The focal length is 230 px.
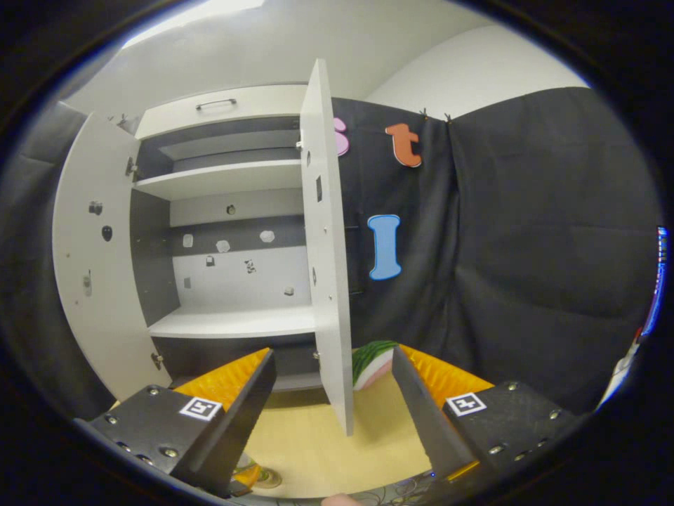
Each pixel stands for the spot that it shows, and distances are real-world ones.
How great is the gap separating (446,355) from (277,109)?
149.9cm

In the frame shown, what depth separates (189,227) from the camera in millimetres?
641

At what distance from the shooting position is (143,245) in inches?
17.64

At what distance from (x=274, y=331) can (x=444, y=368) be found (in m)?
0.471

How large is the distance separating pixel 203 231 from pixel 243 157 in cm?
32.7

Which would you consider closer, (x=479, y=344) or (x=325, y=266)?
(x=325, y=266)

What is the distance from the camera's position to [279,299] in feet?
2.471

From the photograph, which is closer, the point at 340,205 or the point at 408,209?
the point at 340,205

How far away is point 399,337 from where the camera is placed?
3.349 feet

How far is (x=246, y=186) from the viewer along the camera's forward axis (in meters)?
0.624

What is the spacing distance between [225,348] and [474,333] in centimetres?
113.4

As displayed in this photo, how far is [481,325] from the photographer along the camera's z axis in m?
0.898

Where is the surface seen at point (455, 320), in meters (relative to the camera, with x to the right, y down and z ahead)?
(0.650, 0.414, 1.056)

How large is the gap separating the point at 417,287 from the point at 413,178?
0.581 metres

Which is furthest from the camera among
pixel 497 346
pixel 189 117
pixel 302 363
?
pixel 497 346

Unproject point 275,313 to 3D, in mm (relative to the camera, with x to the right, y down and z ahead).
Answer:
(-186, 206, 640)

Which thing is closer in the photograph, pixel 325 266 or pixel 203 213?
pixel 325 266

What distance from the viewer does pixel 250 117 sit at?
0.450 metres

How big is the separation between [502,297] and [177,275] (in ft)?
4.380

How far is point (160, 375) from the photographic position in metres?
0.383

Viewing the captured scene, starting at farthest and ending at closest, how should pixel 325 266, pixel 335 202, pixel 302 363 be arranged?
pixel 302 363 → pixel 325 266 → pixel 335 202

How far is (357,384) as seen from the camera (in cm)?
63.2

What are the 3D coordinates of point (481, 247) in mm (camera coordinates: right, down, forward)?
(695, -33, 918)
